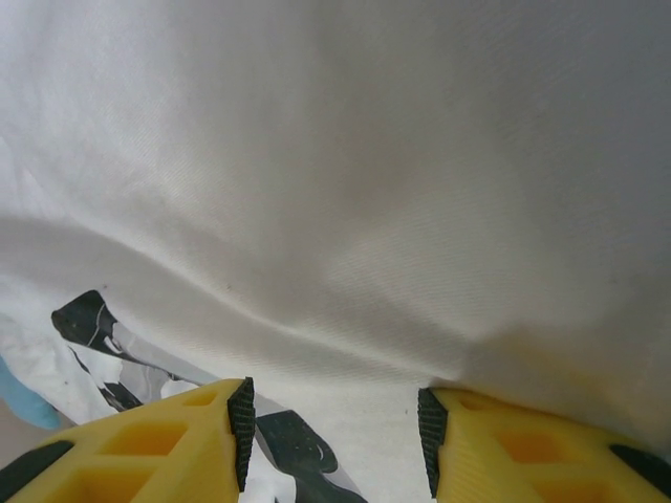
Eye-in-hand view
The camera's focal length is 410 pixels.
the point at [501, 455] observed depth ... 6.0 centimeters.
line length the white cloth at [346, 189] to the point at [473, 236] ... 2.5 centimeters.
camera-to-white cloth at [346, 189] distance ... 7.8 centimeters.
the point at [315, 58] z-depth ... 6.8 centimeters.
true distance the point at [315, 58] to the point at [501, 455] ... 6.8 centimeters.
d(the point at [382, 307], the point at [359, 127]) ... 3.7 centimeters.
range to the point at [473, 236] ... 6.7 centimeters.
